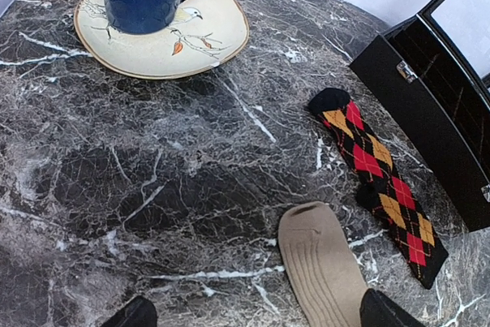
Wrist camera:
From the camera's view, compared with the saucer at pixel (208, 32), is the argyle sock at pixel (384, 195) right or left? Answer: Right.
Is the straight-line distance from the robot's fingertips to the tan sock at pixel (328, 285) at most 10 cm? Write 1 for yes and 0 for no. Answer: 0
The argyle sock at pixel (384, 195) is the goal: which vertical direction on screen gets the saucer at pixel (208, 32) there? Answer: Down.
